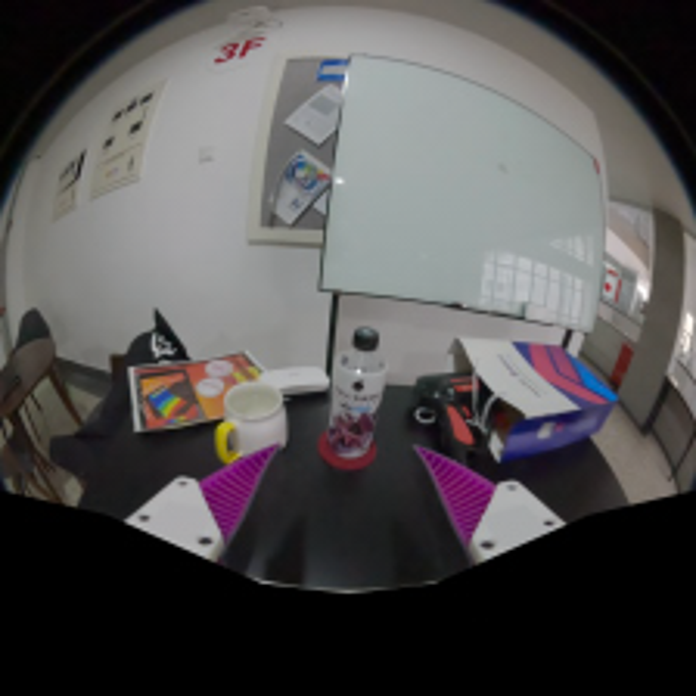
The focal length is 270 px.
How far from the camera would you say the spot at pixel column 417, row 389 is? Approx. 497mm.
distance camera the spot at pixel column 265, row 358 Approx. 1364mm.
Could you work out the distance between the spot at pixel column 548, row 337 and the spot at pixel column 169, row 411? Approx. 1845mm.
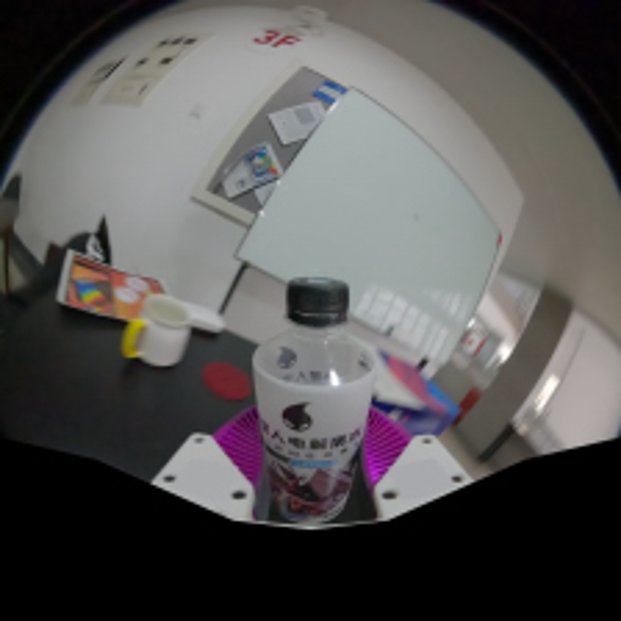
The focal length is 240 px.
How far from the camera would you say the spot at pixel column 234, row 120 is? Approx. 920mm.
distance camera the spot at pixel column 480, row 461 Approx. 2230mm.
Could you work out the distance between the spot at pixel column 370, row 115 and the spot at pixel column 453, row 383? Approx. 4425mm.
